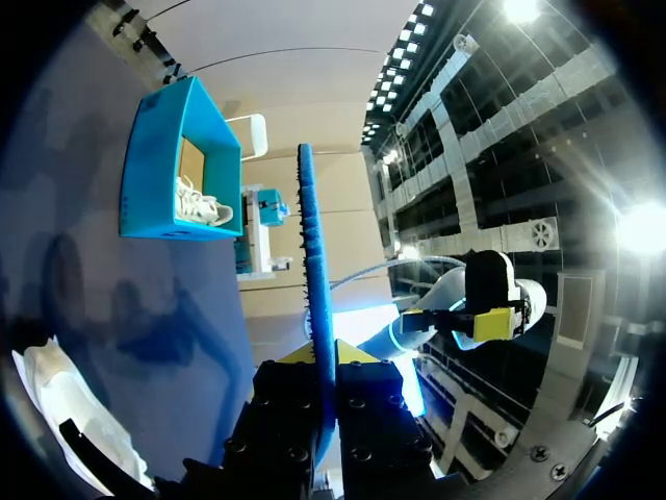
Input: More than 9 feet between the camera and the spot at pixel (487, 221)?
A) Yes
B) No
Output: A) Yes
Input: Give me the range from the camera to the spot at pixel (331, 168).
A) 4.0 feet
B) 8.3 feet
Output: B) 8.3 feet
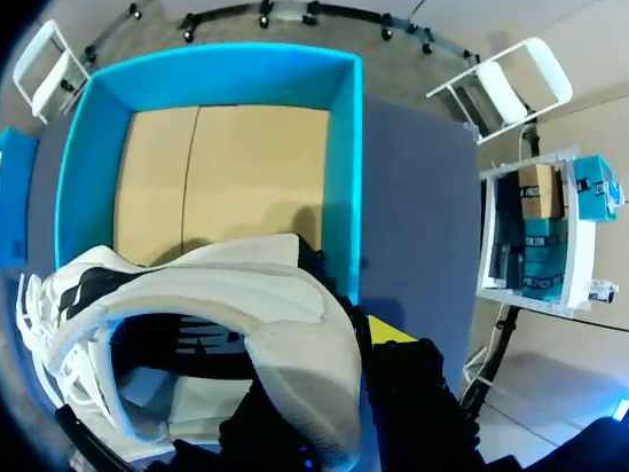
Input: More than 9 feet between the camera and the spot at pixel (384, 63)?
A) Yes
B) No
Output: B) No
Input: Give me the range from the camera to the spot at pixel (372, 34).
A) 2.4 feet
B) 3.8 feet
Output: B) 3.8 feet
